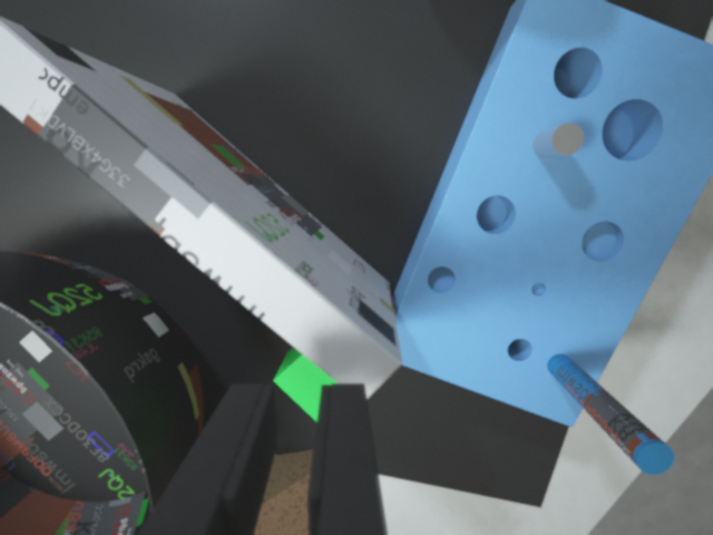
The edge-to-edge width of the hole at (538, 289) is 7 millimetres.
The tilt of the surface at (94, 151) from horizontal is 0 degrees.
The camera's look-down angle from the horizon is 78 degrees.
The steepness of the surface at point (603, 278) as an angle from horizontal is 0 degrees.
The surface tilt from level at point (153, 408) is 87 degrees.
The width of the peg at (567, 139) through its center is 12 millimetres.
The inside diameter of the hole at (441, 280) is 13 millimetres.
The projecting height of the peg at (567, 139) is 20 millimetres.
